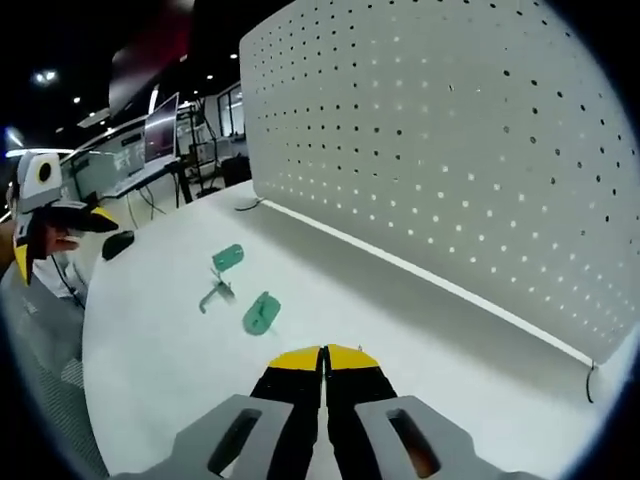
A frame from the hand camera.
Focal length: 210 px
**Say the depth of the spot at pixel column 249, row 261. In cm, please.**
Approx. 26.5 cm.

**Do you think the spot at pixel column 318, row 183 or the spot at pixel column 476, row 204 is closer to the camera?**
The spot at pixel column 476, row 204.

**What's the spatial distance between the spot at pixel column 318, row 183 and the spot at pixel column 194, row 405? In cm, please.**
Approx. 29.6 cm.

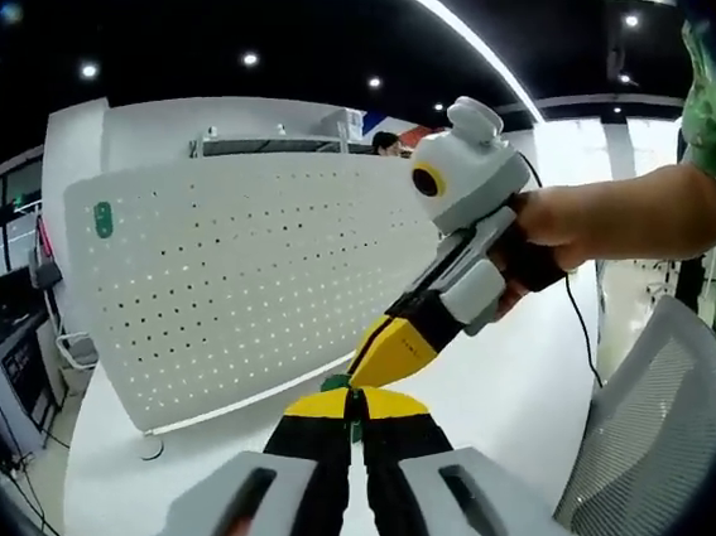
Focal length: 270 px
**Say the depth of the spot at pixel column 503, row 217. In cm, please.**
Approx. 13.0 cm.

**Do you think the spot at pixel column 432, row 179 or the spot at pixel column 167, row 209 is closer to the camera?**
The spot at pixel column 432, row 179.

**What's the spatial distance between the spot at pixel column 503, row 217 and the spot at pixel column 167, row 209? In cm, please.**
Approx. 35.2 cm.

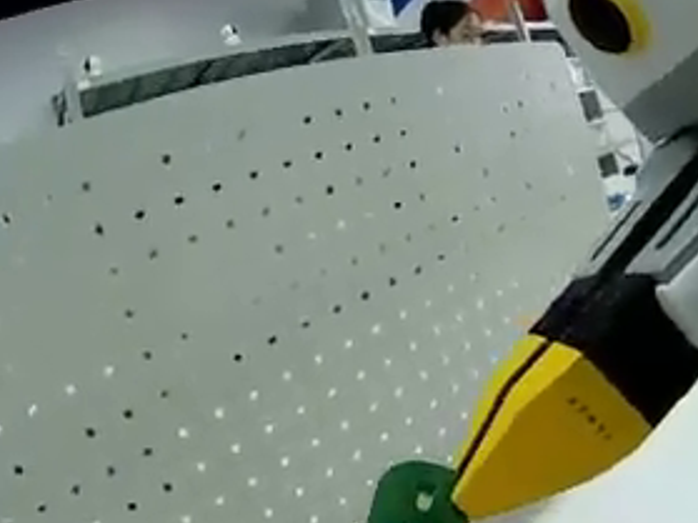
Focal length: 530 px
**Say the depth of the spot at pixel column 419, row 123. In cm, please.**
Approx. 40.6 cm.

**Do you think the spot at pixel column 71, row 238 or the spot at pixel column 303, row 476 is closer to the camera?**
The spot at pixel column 71, row 238.

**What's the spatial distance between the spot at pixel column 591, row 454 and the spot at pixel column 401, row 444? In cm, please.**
Approx. 30.3 cm.

